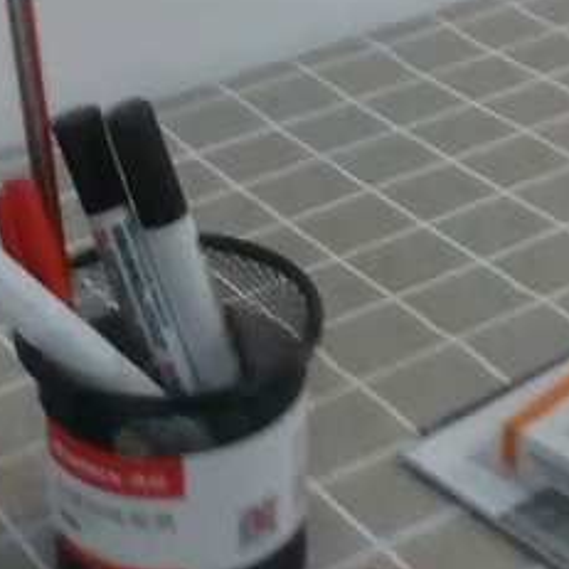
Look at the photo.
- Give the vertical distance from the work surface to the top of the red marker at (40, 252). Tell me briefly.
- It reaches 13.2 centimeters.
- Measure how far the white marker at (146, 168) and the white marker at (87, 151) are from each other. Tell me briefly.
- About 1.8 centimeters.
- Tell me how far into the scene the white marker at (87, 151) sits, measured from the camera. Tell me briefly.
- It's about 43.8 centimeters away.
